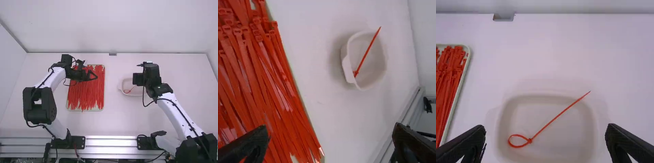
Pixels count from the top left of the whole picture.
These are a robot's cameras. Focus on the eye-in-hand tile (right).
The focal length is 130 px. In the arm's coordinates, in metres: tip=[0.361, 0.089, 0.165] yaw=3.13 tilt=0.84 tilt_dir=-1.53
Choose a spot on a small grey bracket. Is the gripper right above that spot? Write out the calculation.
Small grey bracket: at (504, 17)
Spot straight below the gripper: (552, 135)
Error right in the image ≈ -0.141 m
Error up in the image ≈ 0.346 m
Image right, in the arm's axes = (cos(yaw), sin(yaw)) = (cos(3.13), sin(3.13)) = (-1.000, 0.012)
Image up, in the arm's axes = (-sin(yaw), cos(yaw)) = (-0.012, -1.000)
Move = error right * image right + error up * image up = -0.141 * (-1.000, 0.012) + 0.346 * (-0.012, -1.000) = (0.137, -0.348) m
Target = tip + move = (0.361, 0.089) + (0.137, -0.348) = (0.498, -0.259) m
Distance to move = sqrt(0.137^2 + (-0.348)^2) = 0.374 m
Lined up (within 0.02 m)? 0.374 >= 0.02, so no
